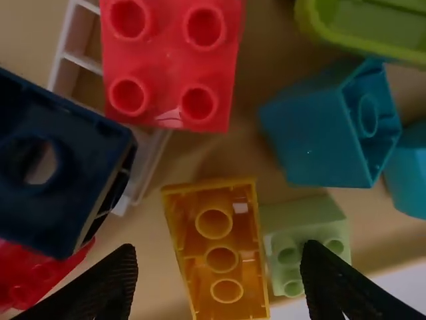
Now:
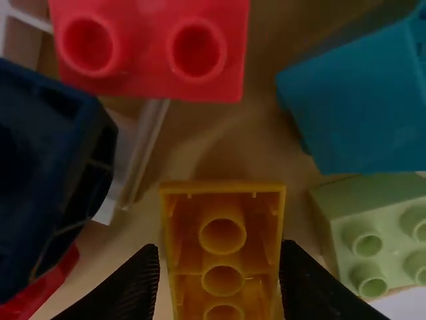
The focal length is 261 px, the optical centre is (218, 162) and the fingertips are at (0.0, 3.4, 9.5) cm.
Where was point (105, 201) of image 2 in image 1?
[121, 198]
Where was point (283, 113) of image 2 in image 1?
[264, 136]
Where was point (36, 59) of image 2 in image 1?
[74, 84]
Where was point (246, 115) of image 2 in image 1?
[235, 134]
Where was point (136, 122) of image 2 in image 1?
[149, 136]
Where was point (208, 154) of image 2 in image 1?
[203, 163]
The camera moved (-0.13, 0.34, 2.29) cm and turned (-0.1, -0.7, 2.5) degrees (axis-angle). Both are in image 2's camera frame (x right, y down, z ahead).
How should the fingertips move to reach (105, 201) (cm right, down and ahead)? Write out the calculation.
Same point in image 1: (121, 198)
Lens distortion: small
Without the rotation = (121, 198) rotated by (0.1, 0.7, -2.5) degrees = (126, 201)
Disparity in x = 126 - 105 = 21 px
Pixels from centre = 126 - 218 = -92 px
Depth = (focal length · move right - pixels from centre · move ahead) / disparity = (261 · (-0.13) - (-92) · 2.29) / 21 = (-33.93 - (-210.68)) / 21 = 176.75 / 21 = 8.4 cm
Right of the camera = (x - centre x) · depth / focal length = (105 - 218) · 8.4 / 261 = -3.6 cm
Down from the camera = (y - centre y) · depth / focal length = (201 - 162) · 8.4 / 261 = 1.3 cm
From the fingertips = (right, down, depth) - fingertips = (-3.6, 1.3, 8.4) - (0.0, 3.4, 9.5) = (-3.6, -2.1, -1.1) cm
If I closed now, would that point be between the fingertips? no
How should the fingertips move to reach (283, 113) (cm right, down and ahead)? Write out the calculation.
Same point in image 1: (264, 136)
Lens distortion: small, but the shift is too small to rely on once the turn is undone
Estimated depth ≈ 8.2 cm
Right of the camera = (x - centre x) · depth / focal length = (283 - 218) · 8.2 / 261 = 2.0 cm
Down from the camera = (y - centre y) · depth / focal length = (113 - 162) · 8.2 / 261 = -1.5 cm
From the fingertips = (right, down, depth) - fingertips = (2.0, -1.5, 8.2) - (0.0, 3.4, 9.5) = (2.0, -4.9, -1.3) cm
If I closed now, would that point be between the fingertips? no
